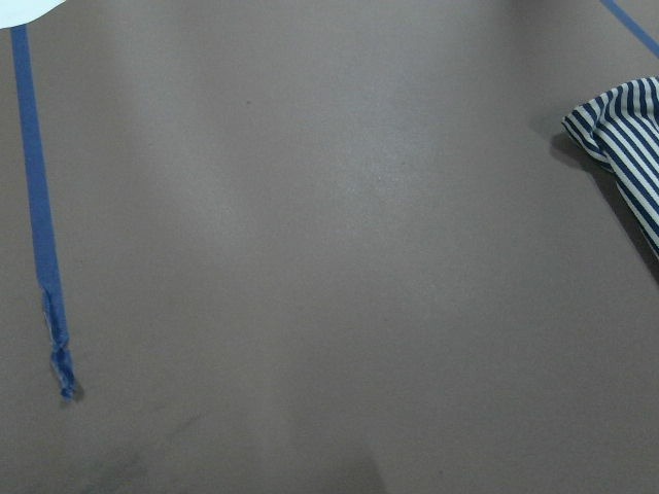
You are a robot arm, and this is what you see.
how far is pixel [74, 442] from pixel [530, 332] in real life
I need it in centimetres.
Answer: 20.3
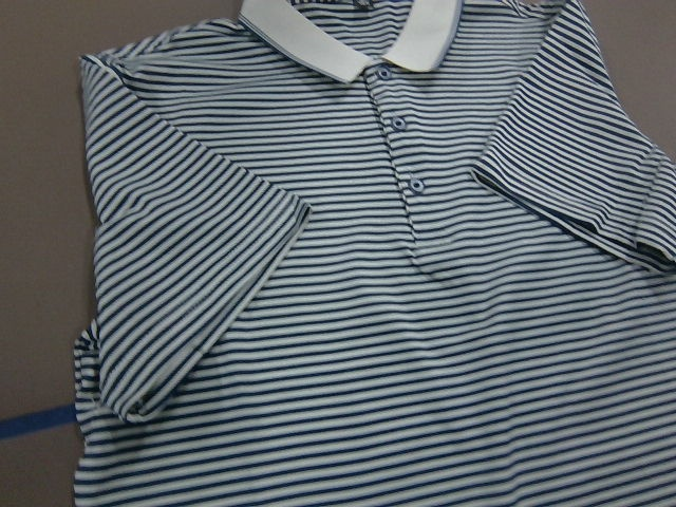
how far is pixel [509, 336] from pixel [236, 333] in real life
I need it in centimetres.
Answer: 16.8
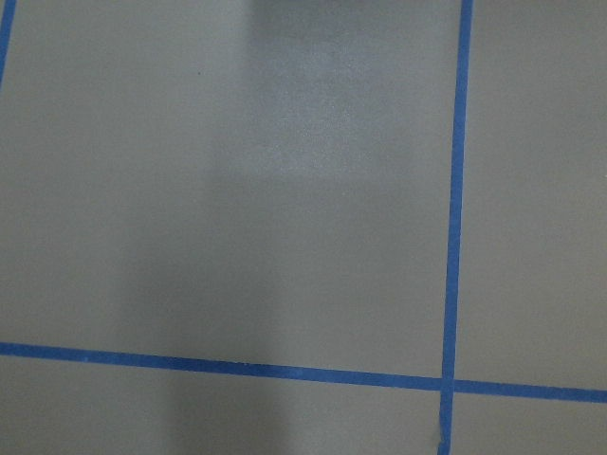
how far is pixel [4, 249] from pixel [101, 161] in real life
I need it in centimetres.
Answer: 10.7
